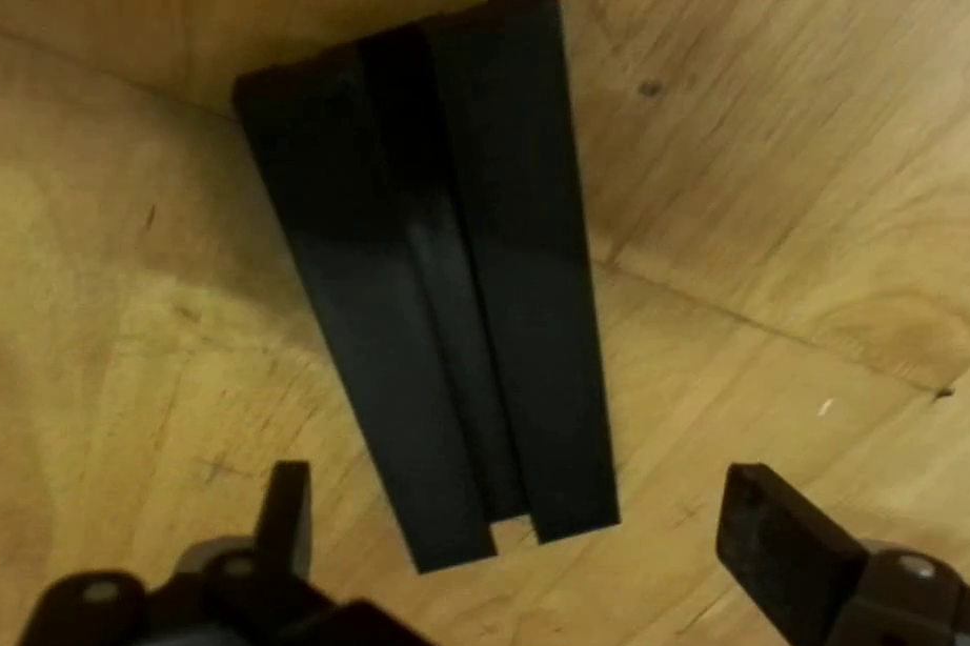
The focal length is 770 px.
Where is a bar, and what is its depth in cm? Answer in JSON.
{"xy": [370, 316], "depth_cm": 17.7}
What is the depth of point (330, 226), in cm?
16.3
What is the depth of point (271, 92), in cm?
14.7
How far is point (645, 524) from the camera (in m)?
0.256
